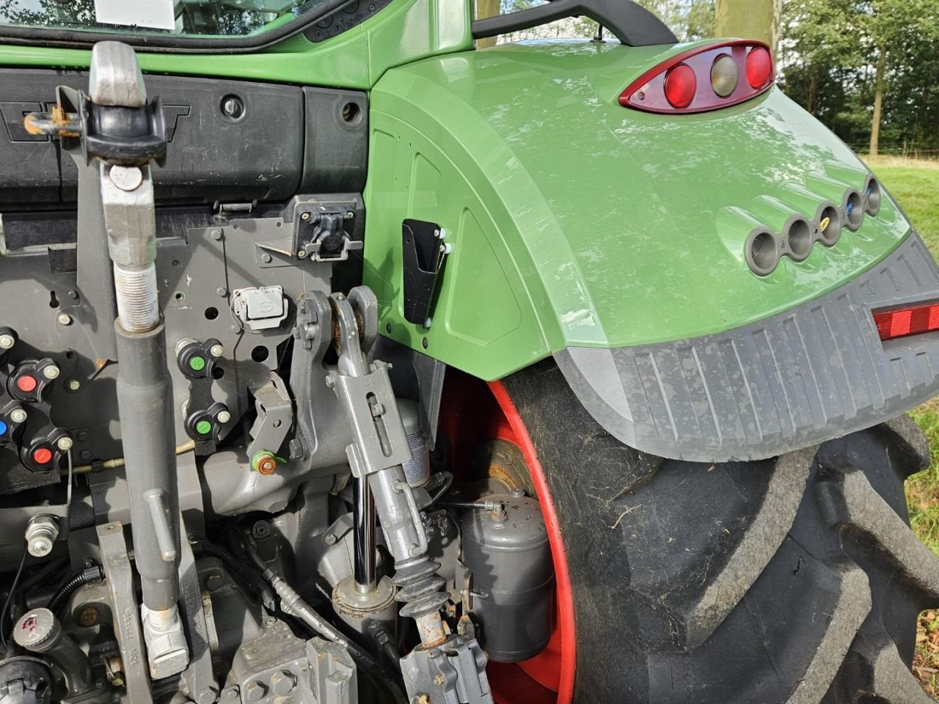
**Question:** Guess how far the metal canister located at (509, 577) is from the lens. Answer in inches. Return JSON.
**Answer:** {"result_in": 72.3}

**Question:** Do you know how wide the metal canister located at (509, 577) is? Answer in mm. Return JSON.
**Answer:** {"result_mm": 140}

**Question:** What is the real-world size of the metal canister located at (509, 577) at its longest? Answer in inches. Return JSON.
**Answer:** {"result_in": 11.2}

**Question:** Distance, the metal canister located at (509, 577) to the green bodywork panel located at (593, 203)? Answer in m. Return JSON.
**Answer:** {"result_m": 0.668}

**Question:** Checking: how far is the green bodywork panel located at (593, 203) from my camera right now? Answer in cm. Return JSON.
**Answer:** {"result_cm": 154.3}

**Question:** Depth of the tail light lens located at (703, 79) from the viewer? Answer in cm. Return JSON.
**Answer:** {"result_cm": 171.3}

